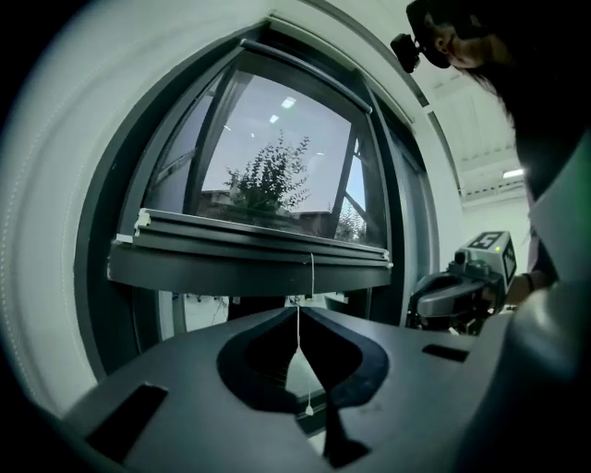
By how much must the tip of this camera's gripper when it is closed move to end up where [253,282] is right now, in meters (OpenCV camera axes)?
(-0.083, 0.025, 0.120)

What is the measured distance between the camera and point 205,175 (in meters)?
0.247

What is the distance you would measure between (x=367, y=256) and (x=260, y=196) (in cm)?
32.5

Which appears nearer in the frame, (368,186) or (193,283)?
(193,283)

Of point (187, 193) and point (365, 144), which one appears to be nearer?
point (187, 193)

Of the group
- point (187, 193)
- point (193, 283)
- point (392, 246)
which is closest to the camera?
point (193, 283)

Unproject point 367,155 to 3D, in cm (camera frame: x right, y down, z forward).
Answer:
(29.2, -33.7, 48.9)

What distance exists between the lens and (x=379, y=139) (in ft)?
1.661

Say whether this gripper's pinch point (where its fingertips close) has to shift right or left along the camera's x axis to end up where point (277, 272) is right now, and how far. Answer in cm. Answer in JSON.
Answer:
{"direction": "left", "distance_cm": 4.4}

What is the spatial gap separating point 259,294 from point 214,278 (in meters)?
0.080

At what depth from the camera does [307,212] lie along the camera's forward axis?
13.40 inches

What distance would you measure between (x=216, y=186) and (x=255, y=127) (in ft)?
0.670

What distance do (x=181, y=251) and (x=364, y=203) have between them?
501mm

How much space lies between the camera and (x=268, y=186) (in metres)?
0.307

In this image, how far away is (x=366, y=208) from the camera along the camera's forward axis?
1.438 feet

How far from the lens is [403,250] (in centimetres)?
41.6

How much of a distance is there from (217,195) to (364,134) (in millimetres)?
651

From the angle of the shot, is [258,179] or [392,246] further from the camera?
[392,246]

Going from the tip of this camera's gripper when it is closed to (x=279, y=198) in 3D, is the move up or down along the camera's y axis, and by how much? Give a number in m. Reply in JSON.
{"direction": "up", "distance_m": 0.145}

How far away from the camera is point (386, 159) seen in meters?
0.482

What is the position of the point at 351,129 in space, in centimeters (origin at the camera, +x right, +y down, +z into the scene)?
(22.9, -45.3, 47.7)

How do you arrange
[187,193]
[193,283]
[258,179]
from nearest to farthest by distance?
[193,283]
[187,193]
[258,179]

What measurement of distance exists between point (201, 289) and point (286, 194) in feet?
0.861

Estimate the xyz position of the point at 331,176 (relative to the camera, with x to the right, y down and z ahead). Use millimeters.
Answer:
(102, -182, 392)

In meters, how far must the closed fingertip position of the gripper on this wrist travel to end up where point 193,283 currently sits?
0.187

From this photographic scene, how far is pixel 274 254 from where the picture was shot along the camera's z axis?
249mm

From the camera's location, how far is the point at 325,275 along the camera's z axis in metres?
0.303
